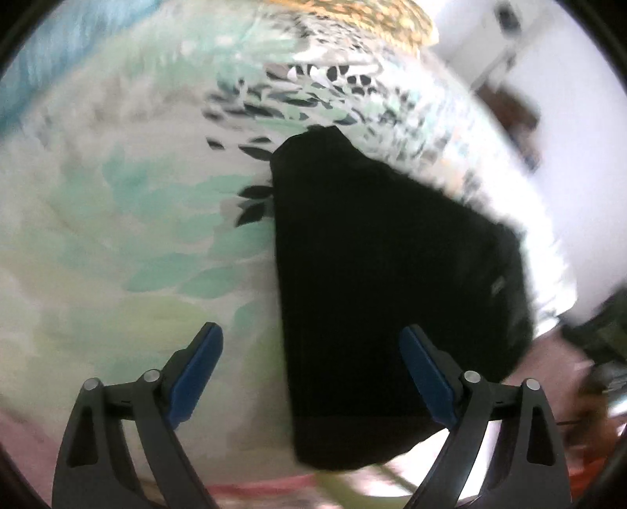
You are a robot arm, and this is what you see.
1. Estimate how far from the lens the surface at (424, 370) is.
3.2 in.
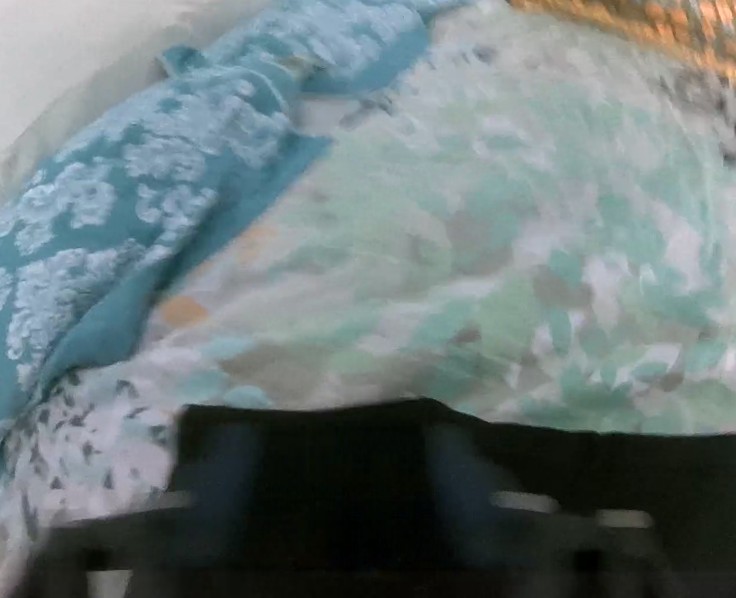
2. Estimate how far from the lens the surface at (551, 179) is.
9.1 in.
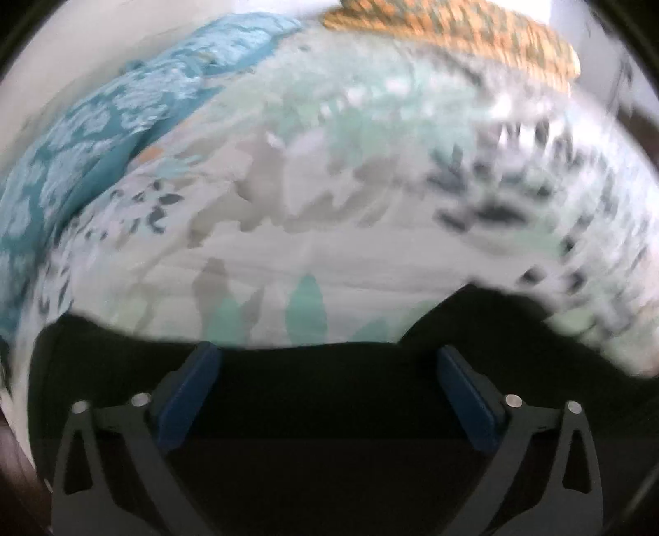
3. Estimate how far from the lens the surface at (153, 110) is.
11.2 in.
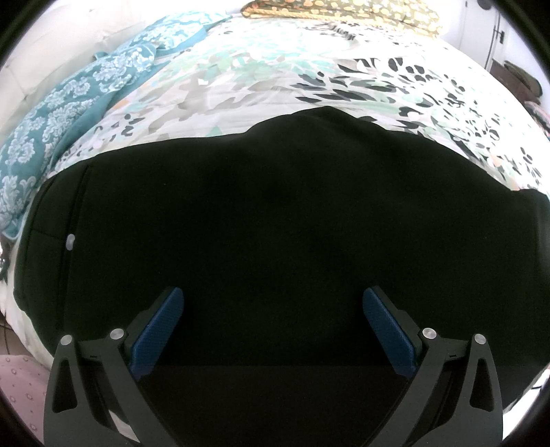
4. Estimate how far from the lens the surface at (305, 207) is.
4.4 in.
